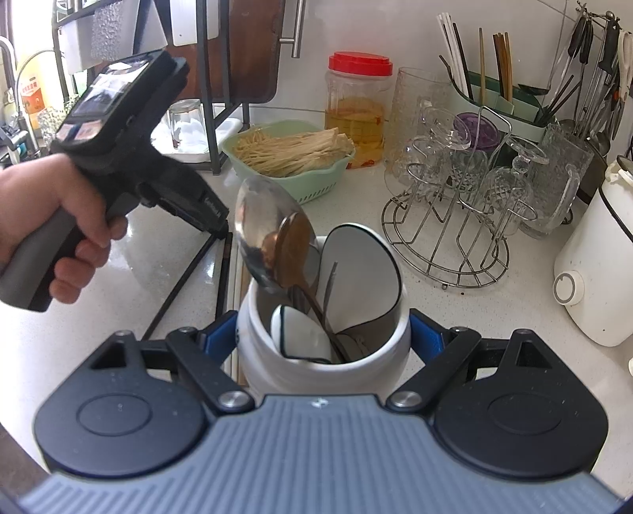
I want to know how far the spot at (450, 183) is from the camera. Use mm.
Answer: Estimated at 336 mm.
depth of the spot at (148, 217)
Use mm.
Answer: I'd estimate 329 mm.
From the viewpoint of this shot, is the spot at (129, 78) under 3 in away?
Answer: no
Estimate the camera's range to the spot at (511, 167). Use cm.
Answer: Close to 28.8 cm.
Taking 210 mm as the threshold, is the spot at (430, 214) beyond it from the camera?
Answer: yes
